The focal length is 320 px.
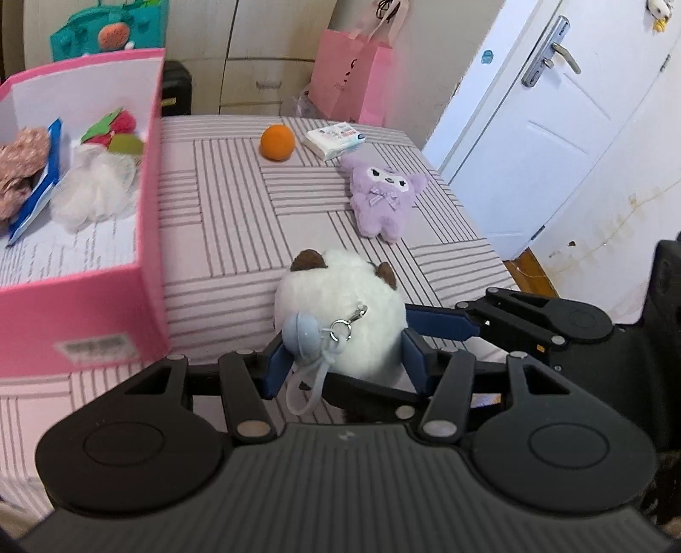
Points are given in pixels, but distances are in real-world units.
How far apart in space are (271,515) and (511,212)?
1254mm

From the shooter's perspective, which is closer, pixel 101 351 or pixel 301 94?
pixel 101 351

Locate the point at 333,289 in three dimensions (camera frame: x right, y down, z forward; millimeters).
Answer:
(-5, 12, 148)

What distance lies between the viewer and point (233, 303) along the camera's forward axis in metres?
0.229

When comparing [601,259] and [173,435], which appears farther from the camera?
[601,259]

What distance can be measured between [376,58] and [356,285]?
2.336 ft

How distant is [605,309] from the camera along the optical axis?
1.077 metres

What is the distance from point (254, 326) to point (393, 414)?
14.4cm

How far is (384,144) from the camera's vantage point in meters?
0.463

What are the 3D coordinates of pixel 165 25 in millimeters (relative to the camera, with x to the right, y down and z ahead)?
(-513, -680, 606)

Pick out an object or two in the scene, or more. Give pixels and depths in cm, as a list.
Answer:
- tissue pack (336, 138): 38.3 cm
- pink paper bag (349, 81): 76.4 cm
- round white plush toy (341, 306): 14.2 cm
- orange ball (278, 142): 32.7 cm
- blue bell keychain (302, 334): 12.6 cm
- pink box (85, 297): 10.0 cm

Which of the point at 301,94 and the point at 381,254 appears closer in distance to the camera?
the point at 381,254

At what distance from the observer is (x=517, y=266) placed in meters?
1.509

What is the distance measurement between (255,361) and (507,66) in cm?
75.0

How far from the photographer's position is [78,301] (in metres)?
0.099

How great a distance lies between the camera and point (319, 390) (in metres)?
0.134

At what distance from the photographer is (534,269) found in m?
1.426

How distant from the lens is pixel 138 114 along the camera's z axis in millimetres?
278
